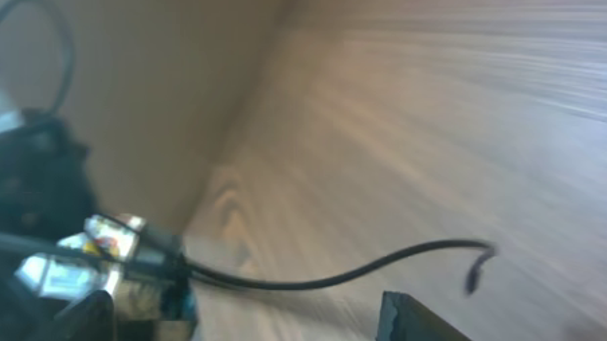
From the camera, how far is pixel x=298, y=193?
Answer: 22.6 inches
From the camera, how far is pixel x=544, y=242?
Answer: 11.5 inches
From the camera, how far is pixel x=30, y=219?
Answer: 8.8 inches
